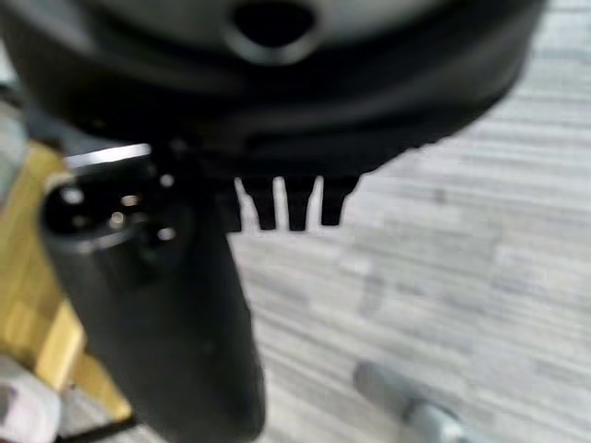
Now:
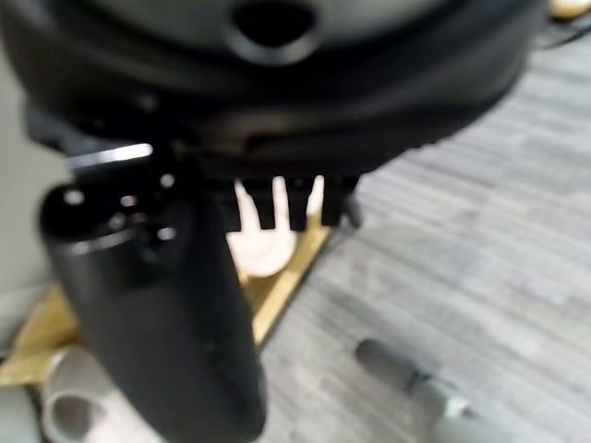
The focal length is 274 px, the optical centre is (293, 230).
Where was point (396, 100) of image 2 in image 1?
on the gripper
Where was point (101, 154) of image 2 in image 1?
moved
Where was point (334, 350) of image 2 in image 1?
hidden
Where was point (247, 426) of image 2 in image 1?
on the gripper
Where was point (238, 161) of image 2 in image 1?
on the gripper
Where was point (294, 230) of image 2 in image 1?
on the gripper
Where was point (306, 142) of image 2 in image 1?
on the gripper
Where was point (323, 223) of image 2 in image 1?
on the gripper
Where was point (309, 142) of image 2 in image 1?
on the gripper
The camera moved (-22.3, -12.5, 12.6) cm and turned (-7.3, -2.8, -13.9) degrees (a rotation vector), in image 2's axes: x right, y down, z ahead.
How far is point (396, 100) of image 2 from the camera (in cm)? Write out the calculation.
Match in image 1: it moves with the camera, so can't triangulate
Depth ≈ 4.5 cm
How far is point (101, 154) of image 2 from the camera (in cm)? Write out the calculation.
Match in image 1: it moved, so can't triangulate
Depth ≈ 5.0 cm
